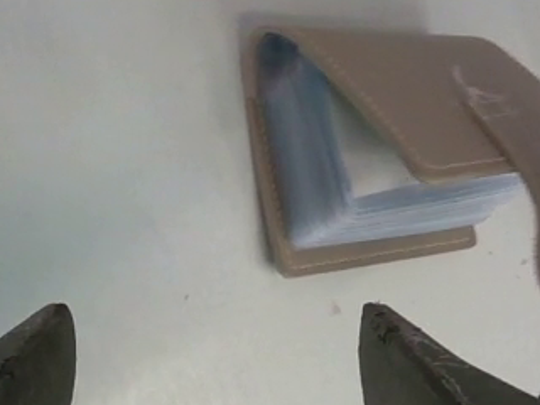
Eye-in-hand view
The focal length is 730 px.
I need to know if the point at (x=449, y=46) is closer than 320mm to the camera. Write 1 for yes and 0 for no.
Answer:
1
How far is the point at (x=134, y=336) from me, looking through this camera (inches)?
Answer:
7.7in.
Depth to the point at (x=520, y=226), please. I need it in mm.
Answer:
327mm.
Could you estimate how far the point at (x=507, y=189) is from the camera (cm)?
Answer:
25.1cm.
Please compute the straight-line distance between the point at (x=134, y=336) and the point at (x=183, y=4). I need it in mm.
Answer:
101mm.
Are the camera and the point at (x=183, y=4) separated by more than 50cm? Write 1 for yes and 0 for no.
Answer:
0
